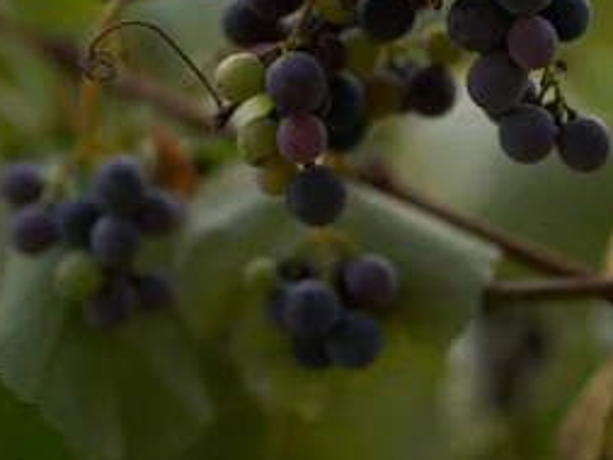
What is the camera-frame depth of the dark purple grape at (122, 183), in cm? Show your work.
Edge pixels: (121, 156), (121, 216)
Real span across the view: about 2.8 cm
Apparent span = 216 - 156 = 60 px
Focal length: about 1370 px
Distance = focal length * real span / apparent span = 1370 * 2.8 / 60 = 63.9 cm
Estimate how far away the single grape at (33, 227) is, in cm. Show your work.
Edge pixels: (33, 203), (33, 256)
Real span across the view: about 2.4 cm
Apparent span = 256 - 203 = 53 px
Distance = focal length * real span / apparent span = 1370 * 2.4 / 53 = 62.0 cm
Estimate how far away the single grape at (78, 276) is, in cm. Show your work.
Edge pixels: (52, 276), (104, 276)
Real span across the view: about 2.4 cm
Apparent span = 104 - 52 = 52 px
Distance = focal length * real span / apparent span = 1370 * 2.4 / 52 = 63.2 cm
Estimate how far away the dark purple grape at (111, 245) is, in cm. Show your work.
Edge pixels: (110, 214), (110, 268)
Real span across the view: about 2.4 cm
Apparent span = 268 - 214 = 54 px
Distance = focal length * real span / apparent span = 1370 * 2.4 / 54 = 60.9 cm
